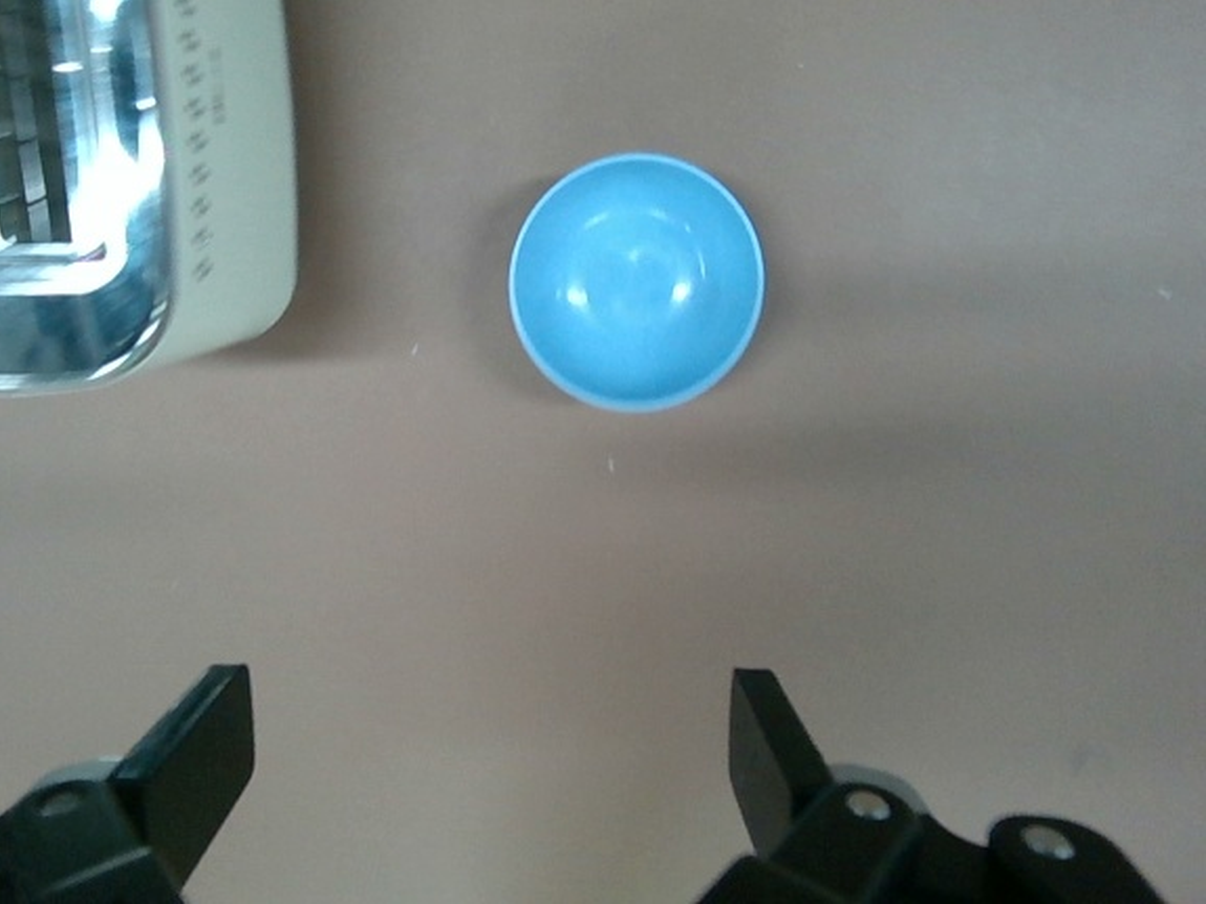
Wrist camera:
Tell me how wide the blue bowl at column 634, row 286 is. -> 139 mm
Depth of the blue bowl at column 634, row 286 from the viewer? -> Depth: 471 mm.
